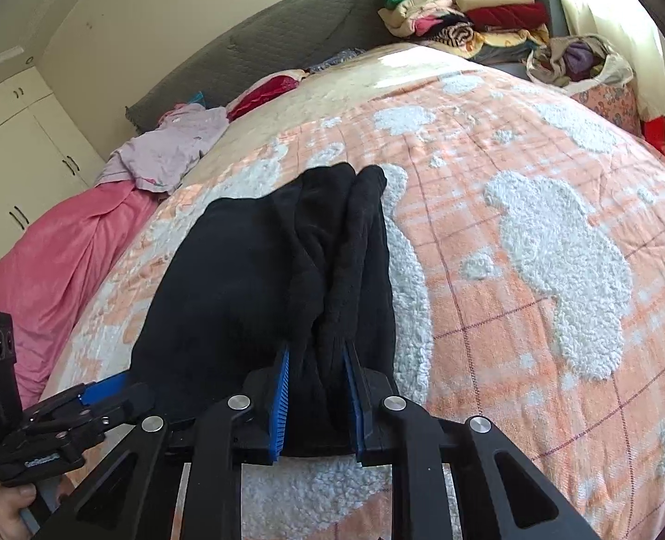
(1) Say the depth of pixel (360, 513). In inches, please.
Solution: Approximately 3.9 inches.
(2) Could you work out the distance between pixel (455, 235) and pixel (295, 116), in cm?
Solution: Approximately 67.4 centimetres.
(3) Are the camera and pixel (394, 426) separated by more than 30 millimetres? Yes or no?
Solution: Yes.
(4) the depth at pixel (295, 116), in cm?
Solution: Approximately 69.8 centimetres.
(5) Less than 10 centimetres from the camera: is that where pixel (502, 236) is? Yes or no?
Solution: No.
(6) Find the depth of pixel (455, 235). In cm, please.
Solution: Approximately 18.7 centimetres.
